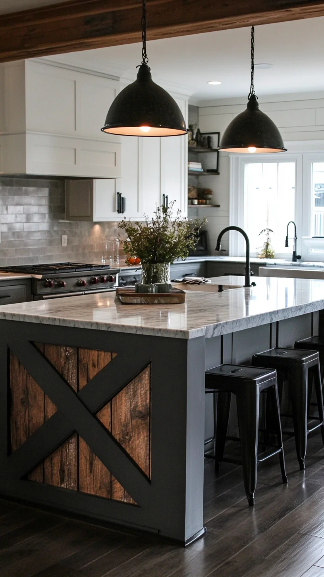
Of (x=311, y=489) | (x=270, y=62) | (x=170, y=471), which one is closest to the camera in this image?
(x=170, y=471)

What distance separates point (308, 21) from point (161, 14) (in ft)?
3.92

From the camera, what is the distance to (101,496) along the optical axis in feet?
10.1

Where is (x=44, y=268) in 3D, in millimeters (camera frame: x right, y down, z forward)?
(-1008, -172, 5859)

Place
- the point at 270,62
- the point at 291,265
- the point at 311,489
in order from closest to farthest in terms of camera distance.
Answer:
the point at 311,489
the point at 270,62
the point at 291,265

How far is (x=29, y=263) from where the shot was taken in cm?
632

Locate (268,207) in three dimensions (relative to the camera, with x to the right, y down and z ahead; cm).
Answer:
(127, -97, 817)

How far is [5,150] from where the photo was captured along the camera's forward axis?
226 inches

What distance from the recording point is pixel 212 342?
385cm

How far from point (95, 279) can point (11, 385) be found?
2.79 metres

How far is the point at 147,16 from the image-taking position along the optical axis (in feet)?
14.3

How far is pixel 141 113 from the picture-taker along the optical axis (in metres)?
3.29

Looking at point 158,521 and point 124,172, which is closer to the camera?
point 158,521

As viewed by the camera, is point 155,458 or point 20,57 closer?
point 155,458

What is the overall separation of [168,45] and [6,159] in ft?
5.39

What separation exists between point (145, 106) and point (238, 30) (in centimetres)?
219

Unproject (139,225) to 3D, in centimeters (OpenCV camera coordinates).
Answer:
(-12, -35, 380)

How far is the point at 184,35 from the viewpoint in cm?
448

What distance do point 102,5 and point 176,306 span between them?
7.19 feet

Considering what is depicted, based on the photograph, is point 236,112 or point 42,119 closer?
point 42,119

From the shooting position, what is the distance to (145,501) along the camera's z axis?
9.61 ft

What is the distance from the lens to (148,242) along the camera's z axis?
12.3 ft

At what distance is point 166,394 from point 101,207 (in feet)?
13.2
